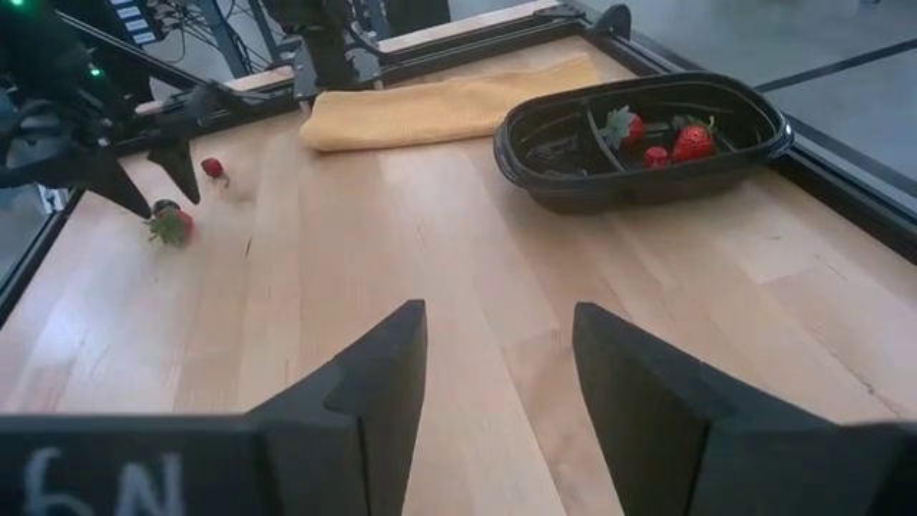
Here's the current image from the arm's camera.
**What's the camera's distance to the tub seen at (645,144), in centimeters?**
44.9

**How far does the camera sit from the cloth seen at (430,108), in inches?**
22.2

